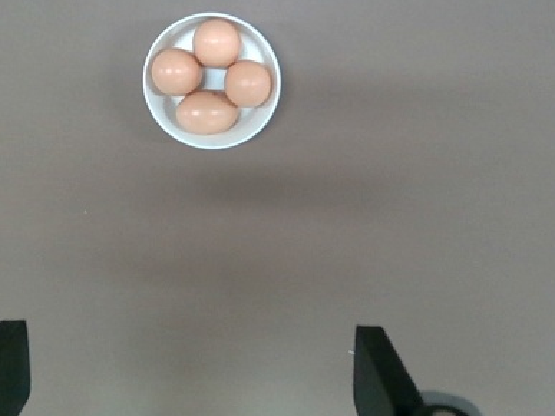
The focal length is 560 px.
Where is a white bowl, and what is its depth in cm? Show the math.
Position in the image: (179, 35)
Edge pixels: (144, 81), (280, 81)
Size in the image = 280 − 144 = 136 px
True size ≈ 12.0 cm
Depth = focal length × true size / size in the image = 560 × 12.0 / 136 = 49.4 cm
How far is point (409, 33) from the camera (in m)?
0.505
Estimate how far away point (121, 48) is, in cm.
52.4
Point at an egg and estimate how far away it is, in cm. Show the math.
Position in the image: (218, 42)
Edge pixels: (216, 19), (216, 66)
Size in the image = 66 − 19 = 47 px
True size ≈ 4.0 cm
Depth = focal length × true size / size in the image = 560 × 4.0 / 47 = 47.7 cm
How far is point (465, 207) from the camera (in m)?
0.546
